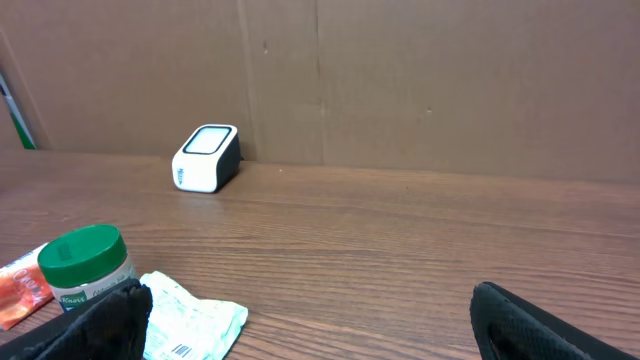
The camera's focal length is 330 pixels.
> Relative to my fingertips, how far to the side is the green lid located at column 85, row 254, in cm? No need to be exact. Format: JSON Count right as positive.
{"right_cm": -21}
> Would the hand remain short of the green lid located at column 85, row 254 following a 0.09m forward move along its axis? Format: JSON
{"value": true}
